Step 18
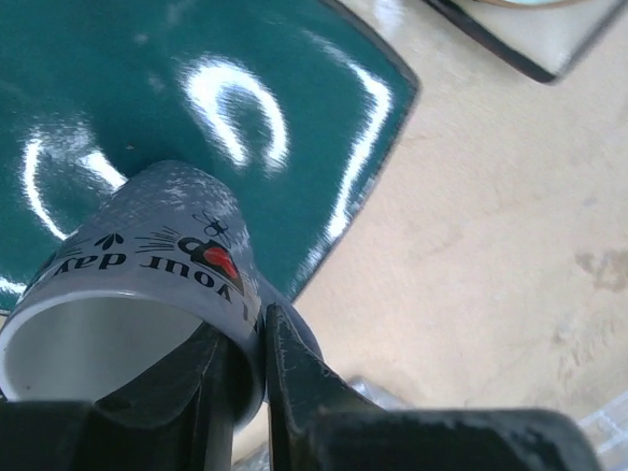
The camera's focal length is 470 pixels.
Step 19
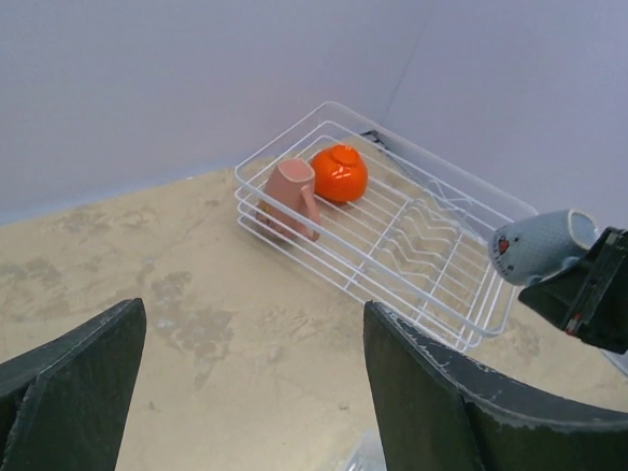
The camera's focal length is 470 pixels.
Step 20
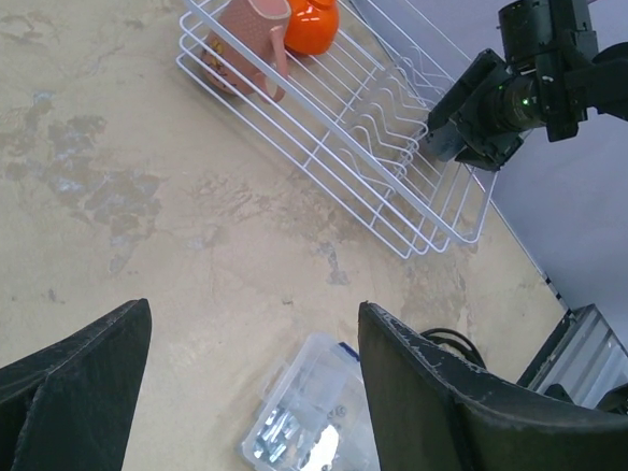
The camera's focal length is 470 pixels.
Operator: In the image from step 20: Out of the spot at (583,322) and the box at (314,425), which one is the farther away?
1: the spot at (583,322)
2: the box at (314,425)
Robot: 1
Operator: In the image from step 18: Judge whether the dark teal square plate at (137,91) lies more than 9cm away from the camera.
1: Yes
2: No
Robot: 1
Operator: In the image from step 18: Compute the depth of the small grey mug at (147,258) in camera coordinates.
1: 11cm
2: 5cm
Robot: 1
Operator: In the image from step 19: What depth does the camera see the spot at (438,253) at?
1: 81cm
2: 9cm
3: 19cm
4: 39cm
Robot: 1
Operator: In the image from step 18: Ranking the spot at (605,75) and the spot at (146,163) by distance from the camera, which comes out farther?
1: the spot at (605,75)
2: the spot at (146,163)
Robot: 1
